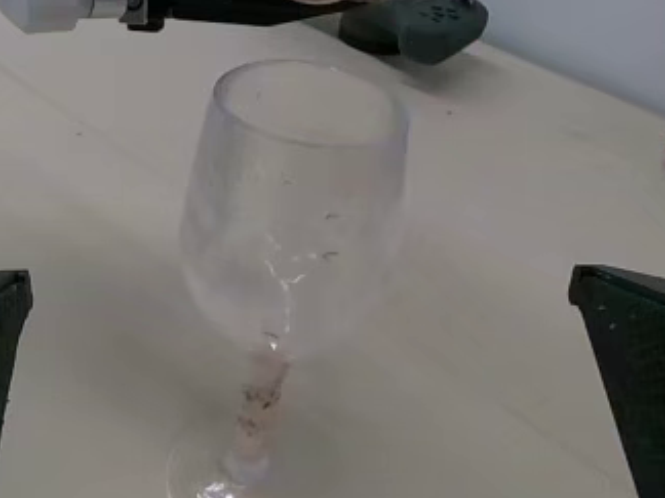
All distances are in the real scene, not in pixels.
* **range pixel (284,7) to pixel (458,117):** 15.0 inches
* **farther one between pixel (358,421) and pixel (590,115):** pixel (590,115)
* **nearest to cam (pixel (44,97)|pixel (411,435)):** pixel (411,435)
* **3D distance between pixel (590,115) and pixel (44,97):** 16.9 inches
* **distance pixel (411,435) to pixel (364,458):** 1.1 inches
